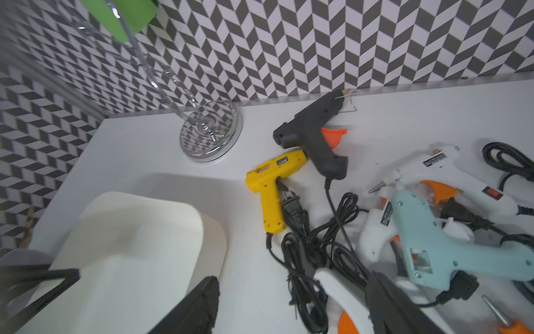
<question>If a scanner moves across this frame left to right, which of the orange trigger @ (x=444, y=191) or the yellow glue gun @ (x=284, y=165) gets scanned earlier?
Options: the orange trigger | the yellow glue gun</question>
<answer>the yellow glue gun</answer>
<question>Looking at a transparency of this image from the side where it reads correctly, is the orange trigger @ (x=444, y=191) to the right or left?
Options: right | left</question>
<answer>right</answer>
